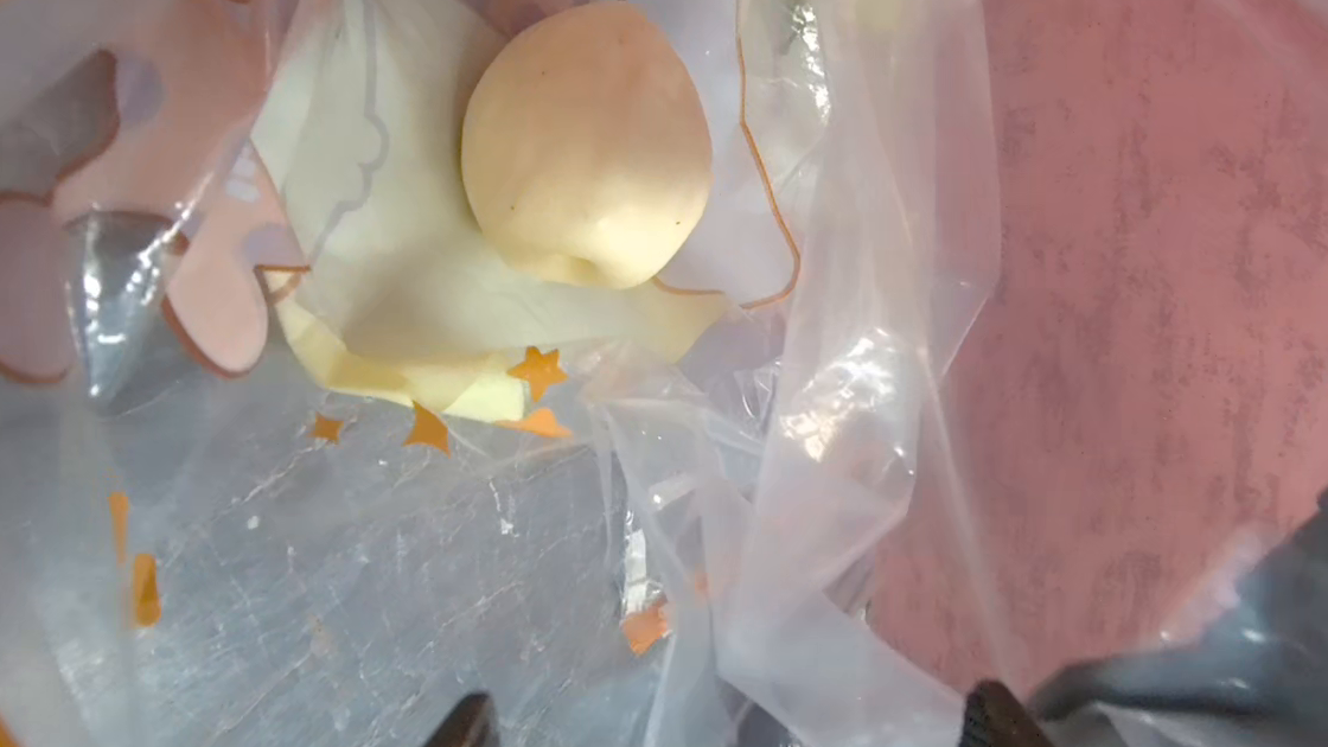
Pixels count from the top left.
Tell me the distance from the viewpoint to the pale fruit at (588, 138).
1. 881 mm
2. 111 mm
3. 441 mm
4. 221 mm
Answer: 4
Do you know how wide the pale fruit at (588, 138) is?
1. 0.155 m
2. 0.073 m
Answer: 2
